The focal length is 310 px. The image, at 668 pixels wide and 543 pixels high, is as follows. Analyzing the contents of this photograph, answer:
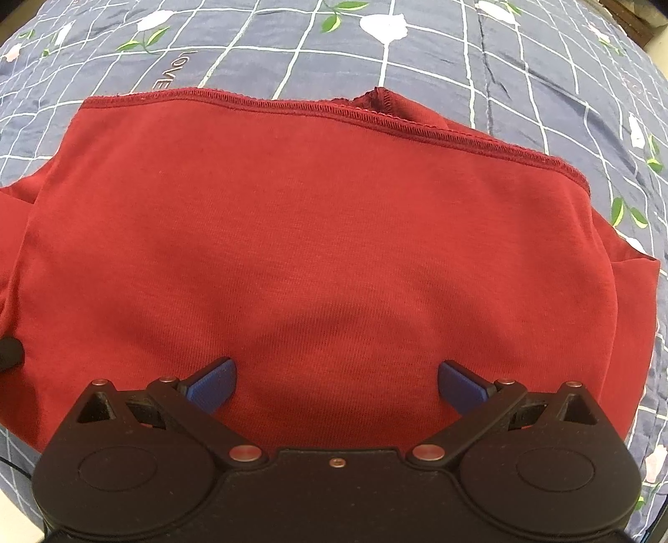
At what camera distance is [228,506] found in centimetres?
4.1

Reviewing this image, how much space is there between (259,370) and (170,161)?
4.93 inches

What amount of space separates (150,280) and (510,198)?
0.654ft

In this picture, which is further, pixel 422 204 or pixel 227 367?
pixel 422 204

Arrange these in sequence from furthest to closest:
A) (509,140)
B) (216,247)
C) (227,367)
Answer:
(509,140) → (216,247) → (227,367)

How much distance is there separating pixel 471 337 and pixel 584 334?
69 mm

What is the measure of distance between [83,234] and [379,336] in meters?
0.182

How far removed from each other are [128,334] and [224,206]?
8.6cm

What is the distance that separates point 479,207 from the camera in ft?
0.504

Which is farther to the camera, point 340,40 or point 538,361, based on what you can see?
point 340,40

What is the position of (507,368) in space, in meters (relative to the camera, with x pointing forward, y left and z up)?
(0.138, -0.086, -0.041)

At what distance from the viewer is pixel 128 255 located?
14.1 cm

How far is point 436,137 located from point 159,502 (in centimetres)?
19.5

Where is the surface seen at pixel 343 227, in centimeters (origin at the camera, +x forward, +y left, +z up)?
(14.8, -0.3, 2.9)

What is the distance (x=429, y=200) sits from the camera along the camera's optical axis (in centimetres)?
15.3

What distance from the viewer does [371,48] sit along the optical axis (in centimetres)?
19.2

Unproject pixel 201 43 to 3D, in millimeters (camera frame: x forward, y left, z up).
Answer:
(199, 124, 224)

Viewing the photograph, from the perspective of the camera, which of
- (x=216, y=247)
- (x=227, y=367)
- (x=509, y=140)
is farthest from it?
(x=509, y=140)

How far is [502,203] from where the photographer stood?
15.2 centimetres

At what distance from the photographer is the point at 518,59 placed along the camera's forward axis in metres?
0.195

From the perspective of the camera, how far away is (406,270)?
143 mm

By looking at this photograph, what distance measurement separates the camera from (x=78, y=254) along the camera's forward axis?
140 millimetres

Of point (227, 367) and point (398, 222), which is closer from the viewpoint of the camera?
point (227, 367)
